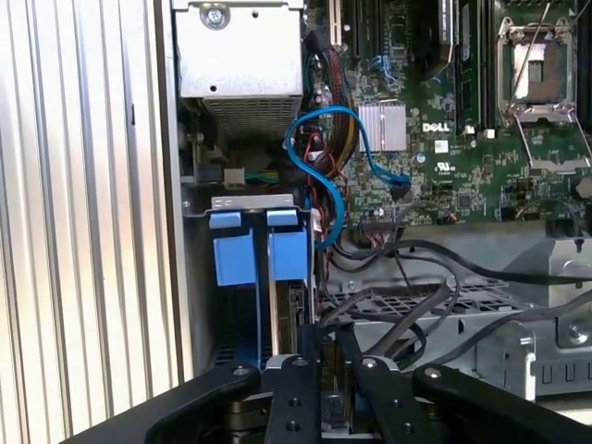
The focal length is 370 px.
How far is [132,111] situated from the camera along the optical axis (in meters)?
0.336

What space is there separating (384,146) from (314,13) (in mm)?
133

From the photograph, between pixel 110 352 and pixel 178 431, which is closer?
pixel 178 431

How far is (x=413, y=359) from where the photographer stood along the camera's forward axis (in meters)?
0.270

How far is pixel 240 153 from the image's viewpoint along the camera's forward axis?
1.046ft

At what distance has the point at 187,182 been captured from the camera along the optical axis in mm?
200

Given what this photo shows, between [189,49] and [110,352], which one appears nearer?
[189,49]

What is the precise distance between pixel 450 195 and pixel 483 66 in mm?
118

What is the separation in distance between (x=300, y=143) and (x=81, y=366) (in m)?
0.289

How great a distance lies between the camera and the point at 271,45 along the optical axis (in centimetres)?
18.4

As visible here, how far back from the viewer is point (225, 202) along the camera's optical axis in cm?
19.6

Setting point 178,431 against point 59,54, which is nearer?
point 178,431

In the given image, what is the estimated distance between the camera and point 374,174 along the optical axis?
13.26 inches

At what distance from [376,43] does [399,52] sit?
0.88 inches

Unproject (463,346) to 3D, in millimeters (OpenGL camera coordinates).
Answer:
(122, -87, -264)

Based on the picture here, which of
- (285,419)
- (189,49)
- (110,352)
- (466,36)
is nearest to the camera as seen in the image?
(285,419)

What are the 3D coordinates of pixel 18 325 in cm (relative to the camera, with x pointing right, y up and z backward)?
(-25.4, -9.0, -33.2)

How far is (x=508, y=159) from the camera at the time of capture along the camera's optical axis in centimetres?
35.2

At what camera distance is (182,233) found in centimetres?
18.5

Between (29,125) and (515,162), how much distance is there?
45.4 cm

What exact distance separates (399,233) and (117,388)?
1.009 ft

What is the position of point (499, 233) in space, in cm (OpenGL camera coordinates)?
(20.8, -0.7, -36.9)

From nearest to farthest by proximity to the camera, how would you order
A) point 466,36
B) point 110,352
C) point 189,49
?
point 189,49, point 466,36, point 110,352
